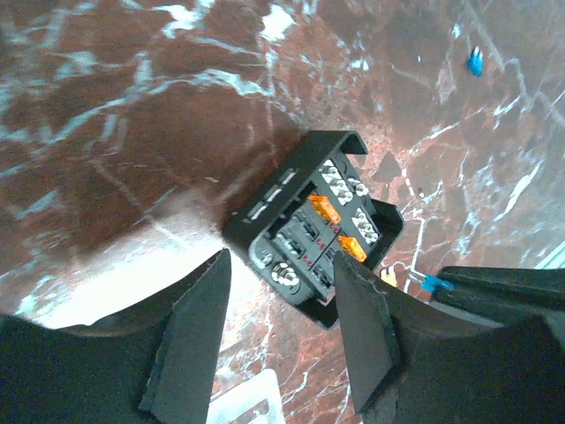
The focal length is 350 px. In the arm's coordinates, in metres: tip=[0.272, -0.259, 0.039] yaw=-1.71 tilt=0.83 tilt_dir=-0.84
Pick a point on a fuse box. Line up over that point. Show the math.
Fuse box: at (313, 225)
Going straight down, the gripper lands at: (246, 241)
Gap right in the picture ≈ 0.043 m
Gap up in the picture ≈ -0.001 m
Picture right, in the arm's axes = (cos(yaw), sin(yaw)) = (cos(-1.71), sin(-1.71)) = (-0.139, -0.990)
Picture up, in the arm's axes = (-sin(yaw), cos(yaw)) = (0.990, -0.139)
Move = gap right × picture right + gap up × picture up = 0.043 × (-0.139, -0.990) + (-0.001) × (0.990, -0.139) = (-0.007, -0.042) m
New position = tip + move = (0.272, -0.259) + (-0.007, -0.042) = (0.265, -0.301) m
Length of the move = √((-0.007)² + (-0.042)²) = 0.043 m
Already lined up (within 0.02 m)? 0.043 ≥ 0.02, so no
